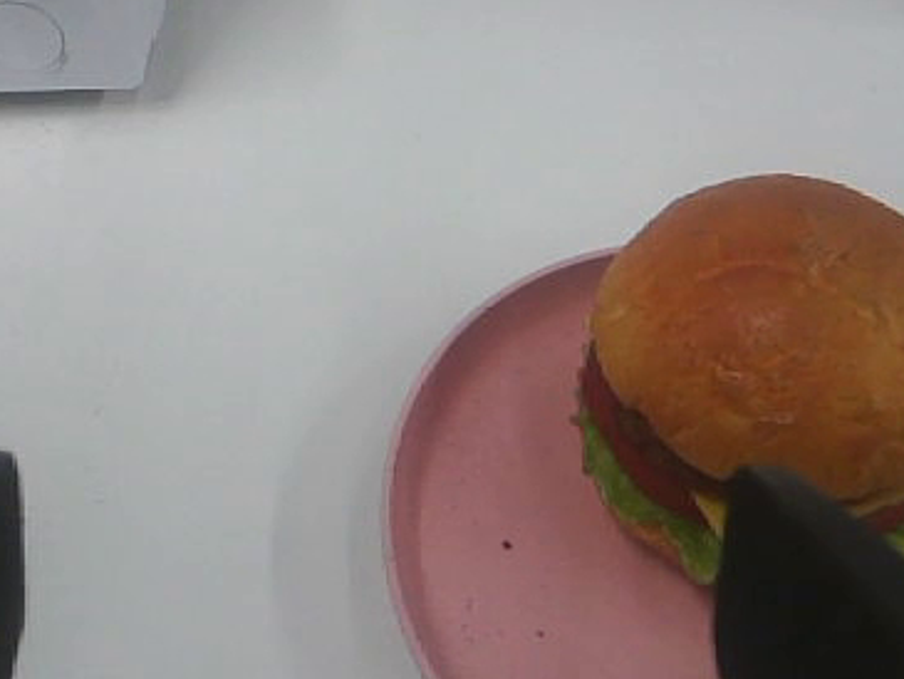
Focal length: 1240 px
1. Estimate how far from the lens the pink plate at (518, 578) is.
14.7 in from the camera.
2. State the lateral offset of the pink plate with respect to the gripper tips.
It comes to 1.8 in right.
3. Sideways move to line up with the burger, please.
Probably 4.2 in right.
